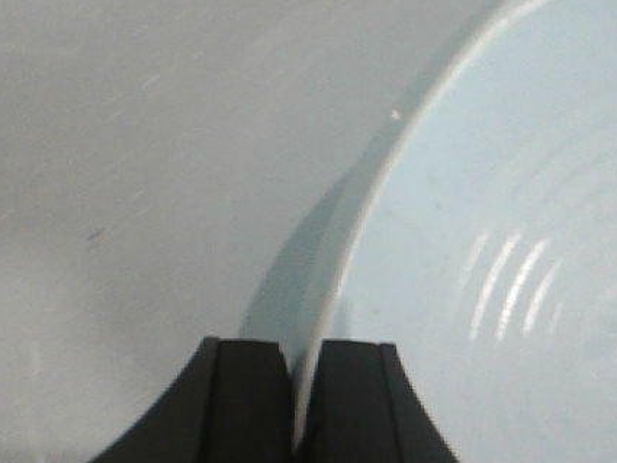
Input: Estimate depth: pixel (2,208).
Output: Approximately 151 millimetres
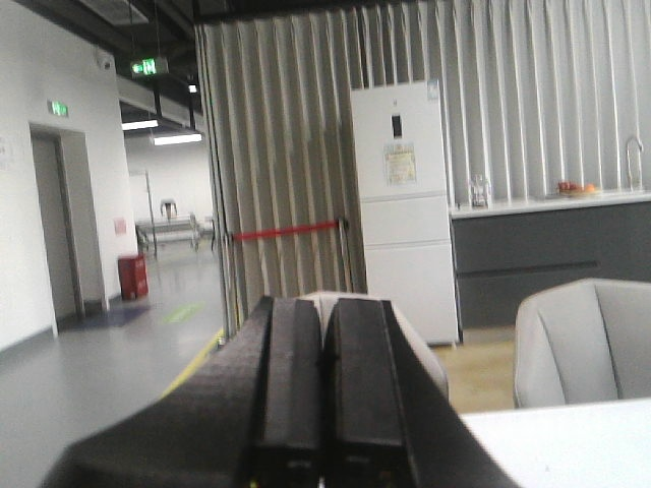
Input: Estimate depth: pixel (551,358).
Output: Approximately 1078 millimetres
